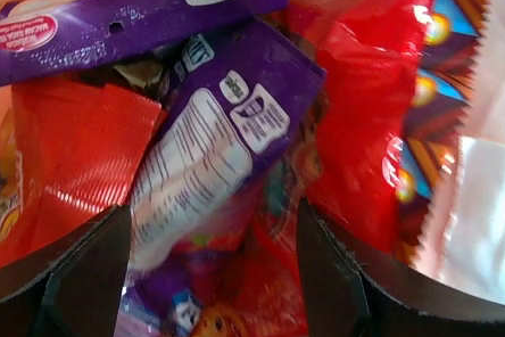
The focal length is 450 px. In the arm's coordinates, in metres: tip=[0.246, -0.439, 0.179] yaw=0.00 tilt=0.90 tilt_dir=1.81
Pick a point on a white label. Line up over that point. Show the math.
White label: at (215, 137)
Spot straight below the gripper: (221, 231)
Gap right in the image: about 0.000 m
Gap up in the image: about 0.033 m
Image right, in the arm's axes = (cos(yaw), sin(yaw)) = (cos(0.00), sin(0.00)) = (1.000, 0.000)
Image up, in the arm's axes = (-sin(yaw), cos(yaw)) = (0.000, 1.000)
Move = gap right * image right + gap up * image up = 0.000 * (1.000, 0.000) + 0.033 * (0.000, 1.000) = (0.000, 0.033) m
Target = tip + move = (0.246, -0.439) + (0.000, 0.033) = (0.246, -0.406) m
Length of the move = sqrt(0.000^2 + 0.033^2) = 0.033 m
Lined up to begin with (within 0.02 m)? 0.033 >= 0.02, so no
